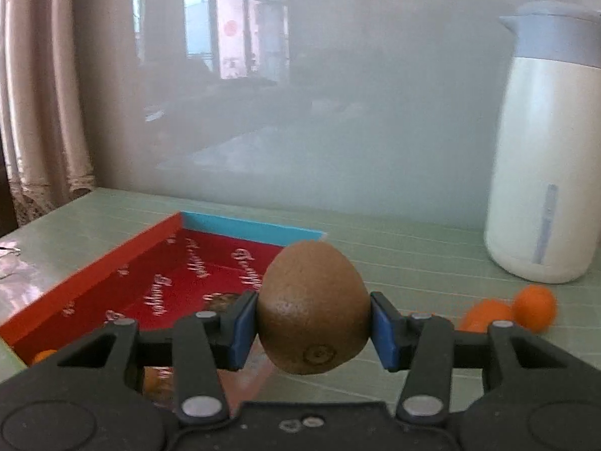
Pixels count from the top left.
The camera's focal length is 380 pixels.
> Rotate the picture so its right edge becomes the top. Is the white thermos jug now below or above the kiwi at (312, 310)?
above
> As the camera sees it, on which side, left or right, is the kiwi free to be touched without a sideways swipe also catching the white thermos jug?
left
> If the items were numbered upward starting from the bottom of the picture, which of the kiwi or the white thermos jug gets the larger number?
the white thermos jug
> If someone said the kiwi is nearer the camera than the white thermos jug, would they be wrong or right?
right
